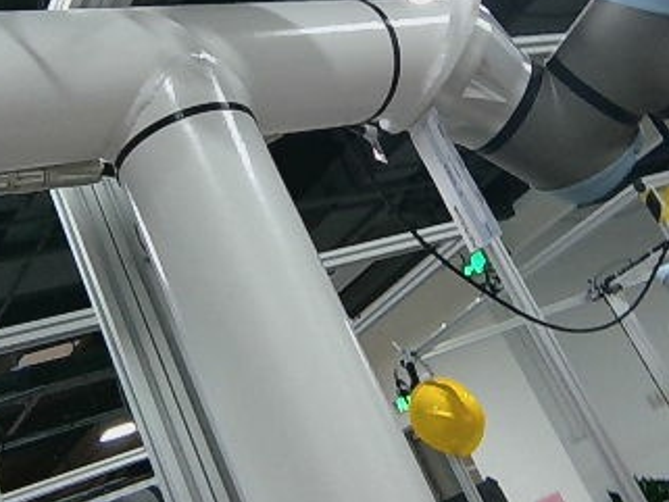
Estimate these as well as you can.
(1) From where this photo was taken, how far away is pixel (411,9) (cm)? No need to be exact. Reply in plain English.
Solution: The distance from the camera to pixel (411,9) is 93 cm.
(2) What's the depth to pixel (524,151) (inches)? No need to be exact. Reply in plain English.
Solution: Along the camera's viewing axis, pixel (524,151) is 39 in out.
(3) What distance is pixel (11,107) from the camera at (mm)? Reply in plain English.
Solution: Pixel (11,107) lies at roughly 660 mm from the camera.
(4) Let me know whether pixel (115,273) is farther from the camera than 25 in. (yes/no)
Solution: Yes
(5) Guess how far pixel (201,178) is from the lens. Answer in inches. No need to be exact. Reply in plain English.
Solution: Along the camera's viewing axis, pixel (201,178) is 28 in out.
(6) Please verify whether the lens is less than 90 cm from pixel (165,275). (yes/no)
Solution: Yes
